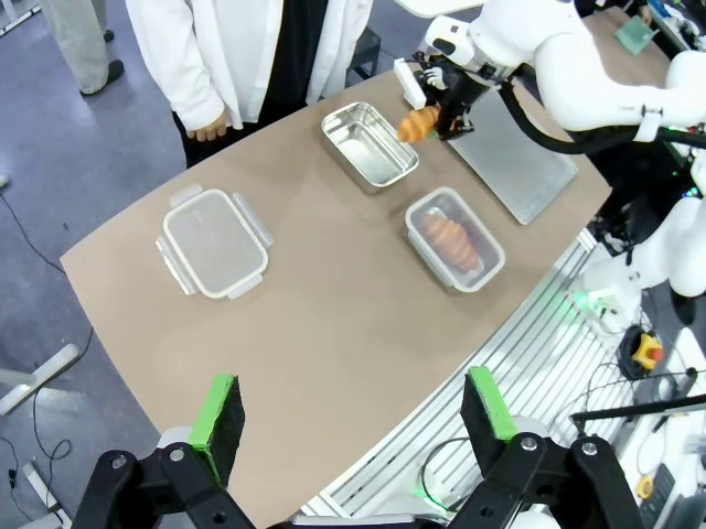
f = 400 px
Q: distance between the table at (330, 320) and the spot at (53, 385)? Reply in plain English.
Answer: The distance of the table at (330, 320) from the spot at (53, 385) is about 139.3 centimeters.
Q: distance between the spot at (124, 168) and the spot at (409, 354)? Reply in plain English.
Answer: The distance of the spot at (124, 168) from the spot at (409, 354) is about 158.8 centimeters.
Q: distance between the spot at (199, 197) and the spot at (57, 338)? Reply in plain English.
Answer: The distance of the spot at (199, 197) from the spot at (57, 338) is about 120.2 centimeters.
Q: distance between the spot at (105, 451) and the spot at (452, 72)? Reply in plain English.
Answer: The distance of the spot at (105, 451) from the spot at (452, 72) is about 167.1 centimeters.
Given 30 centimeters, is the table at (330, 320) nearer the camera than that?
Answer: no
